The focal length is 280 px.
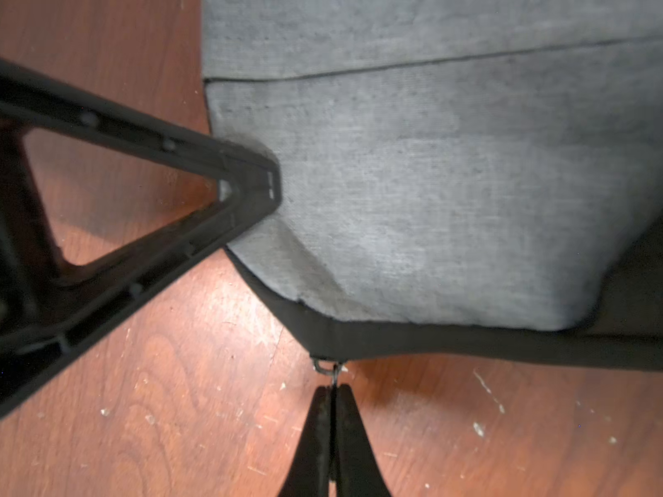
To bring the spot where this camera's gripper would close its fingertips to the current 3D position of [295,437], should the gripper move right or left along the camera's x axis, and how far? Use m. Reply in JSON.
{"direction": "left", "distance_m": 0.019}

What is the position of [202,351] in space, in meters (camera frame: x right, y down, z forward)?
(-0.058, 0.043, 0.128)

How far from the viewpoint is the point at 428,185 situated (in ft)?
0.269

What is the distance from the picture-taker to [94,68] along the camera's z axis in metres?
0.123

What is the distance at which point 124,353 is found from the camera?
0.446 feet

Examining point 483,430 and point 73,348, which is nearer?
point 73,348

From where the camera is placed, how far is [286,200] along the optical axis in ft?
0.309

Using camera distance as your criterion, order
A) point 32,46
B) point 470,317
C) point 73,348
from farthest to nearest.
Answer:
point 32,46 > point 470,317 > point 73,348

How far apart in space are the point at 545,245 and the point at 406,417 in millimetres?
79

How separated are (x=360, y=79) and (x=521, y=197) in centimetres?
5.7

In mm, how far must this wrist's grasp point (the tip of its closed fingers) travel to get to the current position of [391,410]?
30

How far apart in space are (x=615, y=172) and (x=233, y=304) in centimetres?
13.7

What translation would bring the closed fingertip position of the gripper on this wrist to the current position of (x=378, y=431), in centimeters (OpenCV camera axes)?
(1.6, 2.0, 2.0)

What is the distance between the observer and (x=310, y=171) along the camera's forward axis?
9.0 cm

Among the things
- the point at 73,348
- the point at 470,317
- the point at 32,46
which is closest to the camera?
the point at 73,348

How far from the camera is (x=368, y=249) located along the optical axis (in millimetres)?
89

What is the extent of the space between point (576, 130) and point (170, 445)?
197mm

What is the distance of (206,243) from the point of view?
3.17 inches

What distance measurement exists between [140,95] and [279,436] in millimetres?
150

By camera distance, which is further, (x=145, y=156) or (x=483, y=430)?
(x=483, y=430)

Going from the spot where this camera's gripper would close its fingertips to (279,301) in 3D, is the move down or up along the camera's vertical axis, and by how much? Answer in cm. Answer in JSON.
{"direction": "up", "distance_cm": 3.2}

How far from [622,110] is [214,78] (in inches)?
4.72

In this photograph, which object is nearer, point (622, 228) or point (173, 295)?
point (622, 228)

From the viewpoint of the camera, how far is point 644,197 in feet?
0.243

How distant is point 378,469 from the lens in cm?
6.2

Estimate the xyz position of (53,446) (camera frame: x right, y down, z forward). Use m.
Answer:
(-0.145, 0.096, 0.150)

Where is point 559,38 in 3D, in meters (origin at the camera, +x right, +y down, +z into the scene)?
(0.060, -0.052, 0.071)
